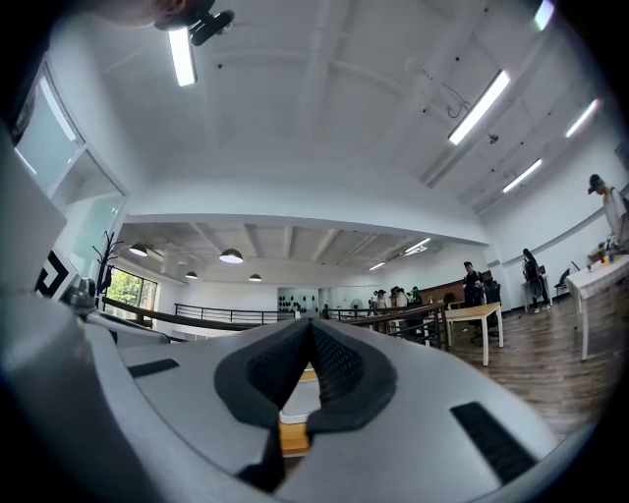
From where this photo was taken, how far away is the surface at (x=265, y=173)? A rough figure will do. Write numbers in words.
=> One hundred ninety-nine centimetres.
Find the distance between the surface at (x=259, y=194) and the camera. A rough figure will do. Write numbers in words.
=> One hundred eighty-three centimetres.
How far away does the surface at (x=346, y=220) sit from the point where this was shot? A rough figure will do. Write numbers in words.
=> One hundred ninety-five centimetres.
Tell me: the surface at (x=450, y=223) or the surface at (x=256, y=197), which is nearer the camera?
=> The surface at (x=256, y=197).
